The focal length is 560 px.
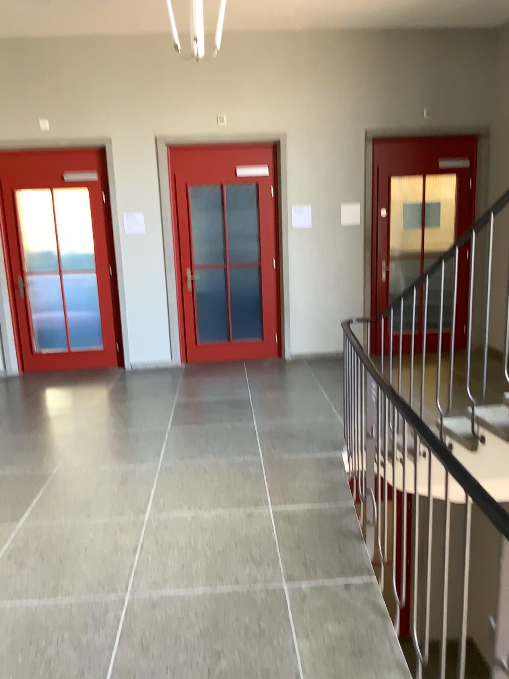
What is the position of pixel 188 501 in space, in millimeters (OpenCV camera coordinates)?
(-377, 979, 3268)

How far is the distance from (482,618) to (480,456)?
1.44 m

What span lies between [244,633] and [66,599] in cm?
81

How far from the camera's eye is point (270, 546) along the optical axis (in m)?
2.79

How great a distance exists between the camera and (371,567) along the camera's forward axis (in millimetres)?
2512

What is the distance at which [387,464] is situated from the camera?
233 cm

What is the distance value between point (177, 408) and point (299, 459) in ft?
4.87

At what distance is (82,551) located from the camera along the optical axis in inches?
110

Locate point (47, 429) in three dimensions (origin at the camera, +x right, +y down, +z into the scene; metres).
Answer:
(-1.64, 0.78, 4.49)

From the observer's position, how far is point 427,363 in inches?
125

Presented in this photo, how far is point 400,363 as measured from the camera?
3.47 m

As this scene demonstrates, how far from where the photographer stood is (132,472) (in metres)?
3.67

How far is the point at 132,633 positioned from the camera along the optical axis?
222cm

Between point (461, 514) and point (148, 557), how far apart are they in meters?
1.71

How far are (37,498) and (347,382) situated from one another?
203 cm

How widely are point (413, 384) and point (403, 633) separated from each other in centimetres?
148

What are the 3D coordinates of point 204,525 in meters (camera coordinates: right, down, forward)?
(-0.26, 1.03, 3.00)

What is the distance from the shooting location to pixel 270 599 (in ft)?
7.86
